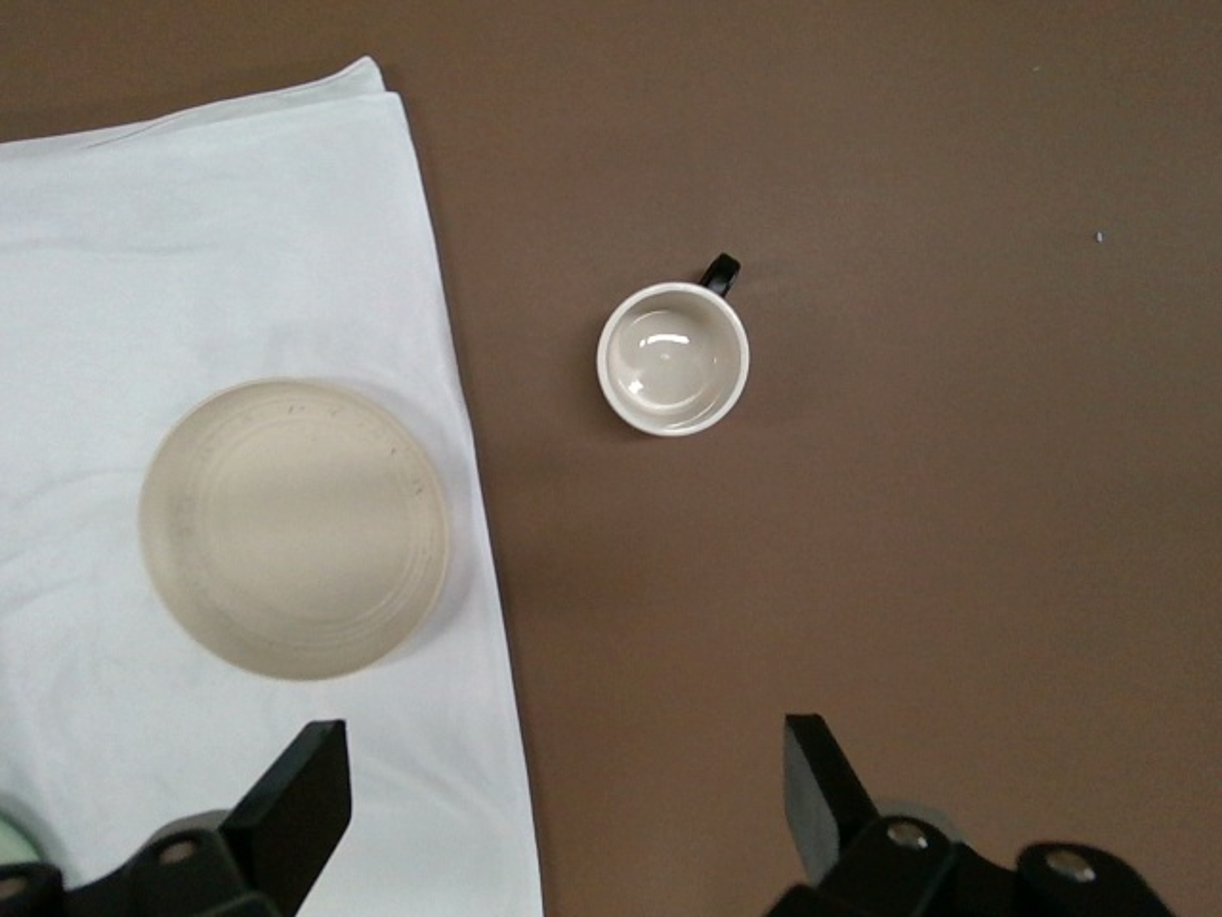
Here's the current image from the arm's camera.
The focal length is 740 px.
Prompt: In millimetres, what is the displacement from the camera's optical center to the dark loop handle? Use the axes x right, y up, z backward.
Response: (71, 127, -510)

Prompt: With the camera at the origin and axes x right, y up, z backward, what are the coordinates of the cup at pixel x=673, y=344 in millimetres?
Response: (42, 86, -547)

